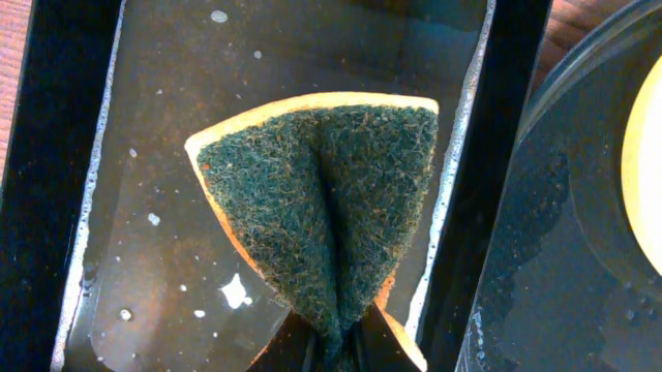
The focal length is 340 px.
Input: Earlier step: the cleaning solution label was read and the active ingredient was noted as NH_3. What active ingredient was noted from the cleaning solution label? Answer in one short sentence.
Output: The active ingredient was noted as NH_3.
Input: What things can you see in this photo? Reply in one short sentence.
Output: I can see a folded dark green and orange sponge, a dark tray with wet-looking spots, part of a dark rounded object with a pale yellow area at the right, and the dark tips of a gripper.
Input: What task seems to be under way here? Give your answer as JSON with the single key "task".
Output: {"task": "wiping or cleaning a dark tray with a sponge"}
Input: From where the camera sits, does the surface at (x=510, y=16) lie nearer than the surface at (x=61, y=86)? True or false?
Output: false
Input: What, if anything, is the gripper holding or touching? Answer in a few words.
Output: A folded green and orange sponge
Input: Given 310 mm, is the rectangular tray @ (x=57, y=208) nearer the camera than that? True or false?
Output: true
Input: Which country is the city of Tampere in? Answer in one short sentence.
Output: Tampere is in Finland.
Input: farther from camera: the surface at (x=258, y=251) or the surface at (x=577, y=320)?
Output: the surface at (x=577, y=320)
